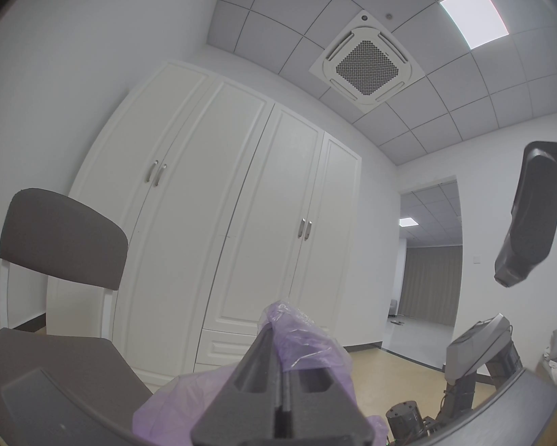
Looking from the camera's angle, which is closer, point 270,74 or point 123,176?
point 123,176

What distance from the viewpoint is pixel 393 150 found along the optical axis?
2405 millimetres

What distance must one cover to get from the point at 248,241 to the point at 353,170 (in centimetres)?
94.7

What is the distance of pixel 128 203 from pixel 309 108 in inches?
83.60

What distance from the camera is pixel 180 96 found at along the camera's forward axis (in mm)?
768

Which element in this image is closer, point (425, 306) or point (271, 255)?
point (271, 255)

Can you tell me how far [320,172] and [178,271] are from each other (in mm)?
967

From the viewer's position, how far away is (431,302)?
4.476 m

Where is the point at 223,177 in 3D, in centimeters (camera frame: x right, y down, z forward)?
(-26.6, -22.3, 82.3)

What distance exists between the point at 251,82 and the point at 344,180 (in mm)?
1519

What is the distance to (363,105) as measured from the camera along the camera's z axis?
72.52 inches

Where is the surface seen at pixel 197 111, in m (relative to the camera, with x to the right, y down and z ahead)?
(-0.429, -0.597, 0.801)

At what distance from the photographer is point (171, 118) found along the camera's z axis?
0.739 m

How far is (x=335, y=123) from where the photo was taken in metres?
2.101

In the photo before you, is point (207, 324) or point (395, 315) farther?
point (395, 315)

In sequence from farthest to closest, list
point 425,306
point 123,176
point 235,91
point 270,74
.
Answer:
1. point 425,306
2. point 270,74
3. point 235,91
4. point 123,176

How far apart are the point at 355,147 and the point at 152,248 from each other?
2478 millimetres

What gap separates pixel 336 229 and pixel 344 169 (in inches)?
17.95

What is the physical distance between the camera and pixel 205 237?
29.62 inches

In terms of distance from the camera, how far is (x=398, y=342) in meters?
2.212

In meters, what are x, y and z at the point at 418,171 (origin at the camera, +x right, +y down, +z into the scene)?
(2.204, -0.849, 2.262)

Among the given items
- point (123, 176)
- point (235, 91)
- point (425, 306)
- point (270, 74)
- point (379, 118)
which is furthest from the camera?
point (425, 306)

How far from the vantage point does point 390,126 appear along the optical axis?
200.7cm
